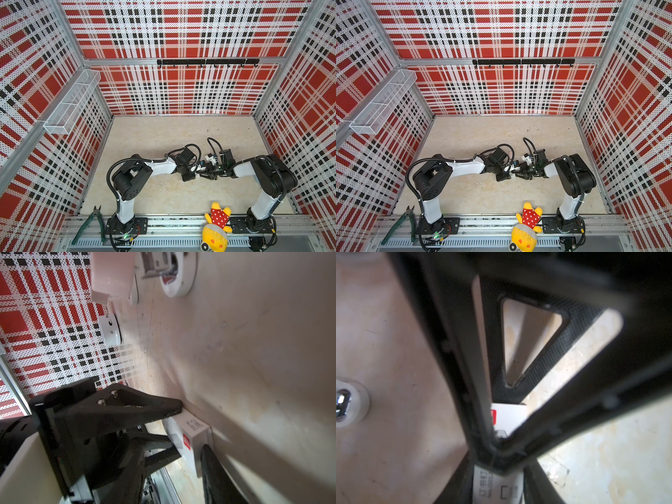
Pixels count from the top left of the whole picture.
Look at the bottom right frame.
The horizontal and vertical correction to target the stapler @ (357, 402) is 9.0 centimetres left and 3.2 centimetres up.
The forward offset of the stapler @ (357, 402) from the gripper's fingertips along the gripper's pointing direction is 1.5 centimetres.
